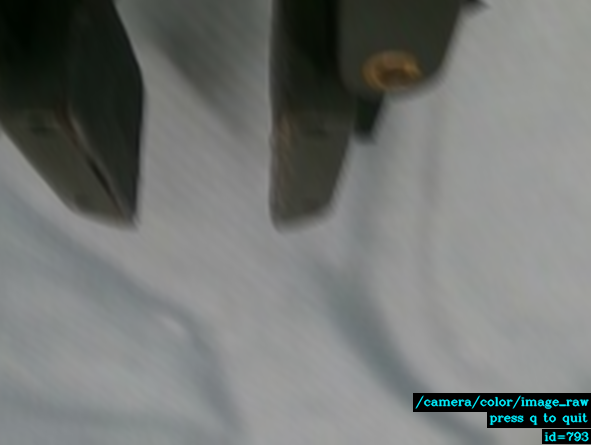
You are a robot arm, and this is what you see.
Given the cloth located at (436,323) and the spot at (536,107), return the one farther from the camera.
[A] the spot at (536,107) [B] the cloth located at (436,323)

[B]

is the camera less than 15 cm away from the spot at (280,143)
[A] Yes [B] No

[A]

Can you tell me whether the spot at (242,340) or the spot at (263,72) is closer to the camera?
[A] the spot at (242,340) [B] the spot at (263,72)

[B]

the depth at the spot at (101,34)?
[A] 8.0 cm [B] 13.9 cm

[A]

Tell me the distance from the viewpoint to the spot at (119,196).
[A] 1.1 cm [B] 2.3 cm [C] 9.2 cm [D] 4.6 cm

[C]

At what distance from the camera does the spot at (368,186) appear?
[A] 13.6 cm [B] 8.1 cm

[A]

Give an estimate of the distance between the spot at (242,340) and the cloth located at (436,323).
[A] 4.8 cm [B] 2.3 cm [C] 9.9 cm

[A]

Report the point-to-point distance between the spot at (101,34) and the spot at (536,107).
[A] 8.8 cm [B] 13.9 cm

[A]

